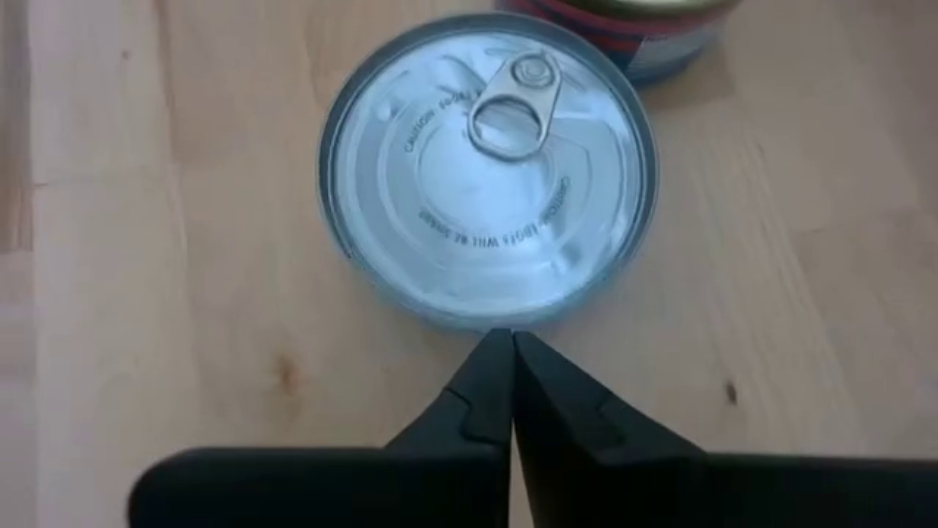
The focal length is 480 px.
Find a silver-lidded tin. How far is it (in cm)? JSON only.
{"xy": [491, 169], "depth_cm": 12.3}
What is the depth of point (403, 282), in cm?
11.4
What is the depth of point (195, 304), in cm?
14.6
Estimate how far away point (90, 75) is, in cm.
16.4
